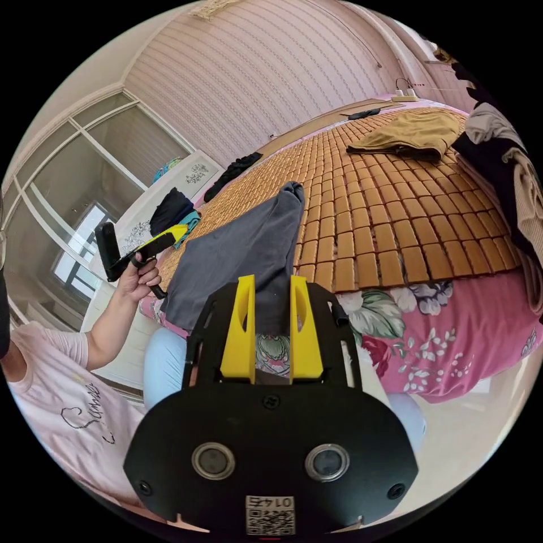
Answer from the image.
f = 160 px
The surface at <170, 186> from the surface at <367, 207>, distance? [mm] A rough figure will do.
Approximately 1723 mm.
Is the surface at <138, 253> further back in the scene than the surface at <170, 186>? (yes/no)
no
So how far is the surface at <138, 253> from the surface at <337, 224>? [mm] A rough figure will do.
My estimate is 335 mm.
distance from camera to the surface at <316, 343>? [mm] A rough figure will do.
69 mm or so.
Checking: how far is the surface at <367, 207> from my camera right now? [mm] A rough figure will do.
About 167 mm from the camera.
